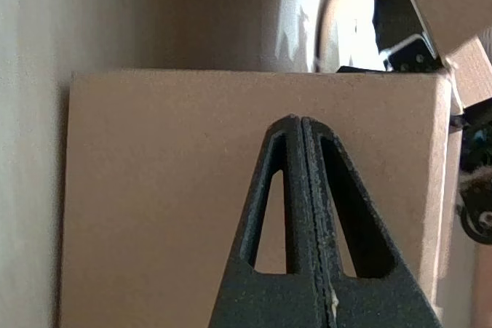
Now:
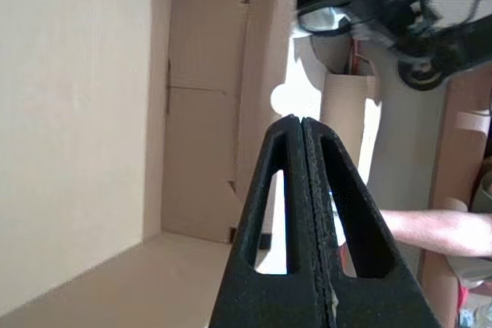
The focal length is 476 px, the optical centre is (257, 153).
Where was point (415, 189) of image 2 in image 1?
[455, 304]
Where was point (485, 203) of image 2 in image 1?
out of view
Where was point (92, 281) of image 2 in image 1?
out of view
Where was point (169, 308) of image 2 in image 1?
out of view
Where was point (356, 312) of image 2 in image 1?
on the gripper
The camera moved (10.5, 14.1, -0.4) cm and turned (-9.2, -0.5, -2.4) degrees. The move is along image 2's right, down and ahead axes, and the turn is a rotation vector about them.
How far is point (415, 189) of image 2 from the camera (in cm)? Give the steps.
In image 1: (455, 304)
Lens distortion: small
With the camera's turn undone = (455, 304) rotated by (9.2, 0.5, 2.4) degrees = (448, 232)
Parallax in y = 232 − 189 = 43 px
Pixels from centre = 232 − 153 = 79 px
Depth = (focal length × move down − pixels from centre × move ahead) / parallax = (476 × 14.1 − 79 × (-0.4)) / 43 = (6711.6 − (-31.6)) / 43 = 6743.2 / 43 = 156.8 cm
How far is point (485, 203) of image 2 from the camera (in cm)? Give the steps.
In image 1: out of view, so can't triangulate
Estimated depth ≈ 143.3 cm
